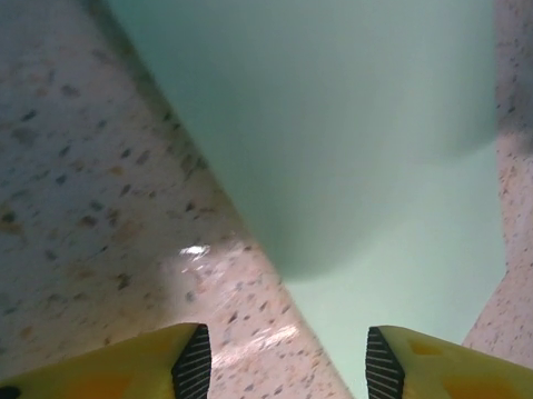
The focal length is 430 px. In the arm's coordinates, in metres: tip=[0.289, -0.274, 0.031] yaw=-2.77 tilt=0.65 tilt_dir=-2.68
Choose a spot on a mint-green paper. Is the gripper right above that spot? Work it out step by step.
Mint-green paper: at (318, 49)
Where the gripper would land: (238, 294)
Error right in the picture ~ 0.023 m
Error up in the picture ~ 0.058 m
Picture right, in the arm's axes = (cos(yaw), sin(yaw)) = (cos(-2.77), sin(-2.77)) = (-0.932, -0.363)
Picture up, in the arm's axes = (-sin(yaw), cos(yaw)) = (0.363, -0.932)
Move = error right * picture right + error up * picture up = 0.023 * (-0.932, -0.363) + 0.058 * (0.363, -0.932) = (0.000, -0.062) m
Goal = tip + move = (0.289, -0.274) + (0.000, -0.062) = (0.289, -0.336) m
Distance to move = sqrt(0.000**2 + (-0.062)**2) = 0.062 m
Lined up (within 0.02 m)? 0.062 >= 0.02, so no
